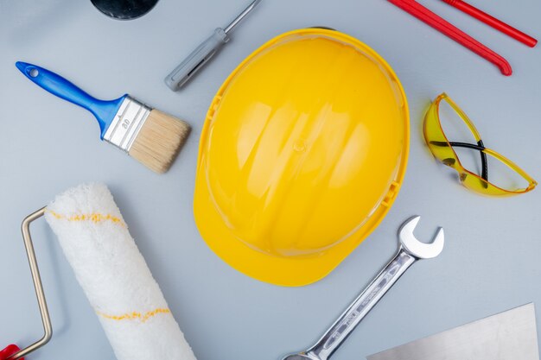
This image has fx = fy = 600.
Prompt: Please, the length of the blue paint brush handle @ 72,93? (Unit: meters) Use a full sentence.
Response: The real-world length of the blue paint brush handle @ 72,93 comes to approximately 0.140 m.

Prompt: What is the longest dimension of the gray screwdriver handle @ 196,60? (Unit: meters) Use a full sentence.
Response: In real life, the gray screwdriver handle @ 196,60 is about 0.098 m long.

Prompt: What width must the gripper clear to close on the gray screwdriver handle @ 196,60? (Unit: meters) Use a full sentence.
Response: Side to side, the width of the gray screwdriver handle @ 196,60 is about 0.021 m.

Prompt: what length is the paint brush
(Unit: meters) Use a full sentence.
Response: The true length of the paint brush, not its pixel size, is 0.230 m.

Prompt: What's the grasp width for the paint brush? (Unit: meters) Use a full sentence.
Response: The real width of the paint brush is roughly 0.063 m.

